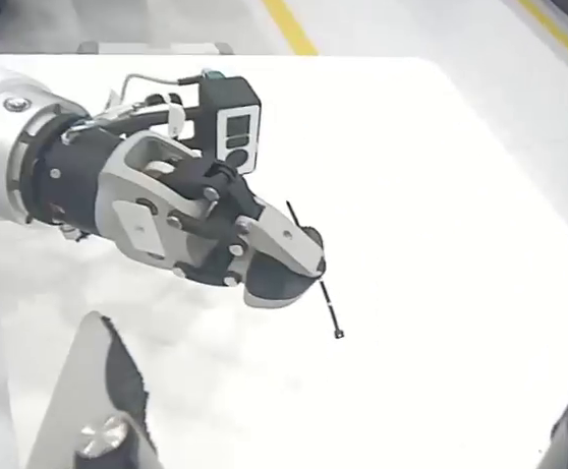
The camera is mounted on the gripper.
Q: Which has the larger distance to the camera, the spot at pixel (158, 332) or the spot at pixel (520, 6)?
A: The spot at pixel (520, 6).
Q: What margin of depth does the spot at pixel (349, 63) have over the spot at pixel (132, 138)? No need to be exact.
A: 34 centimetres.
Q: How far back from the lens is the spot at pixel (177, 234)? No need to be exact.
A: 26 centimetres.
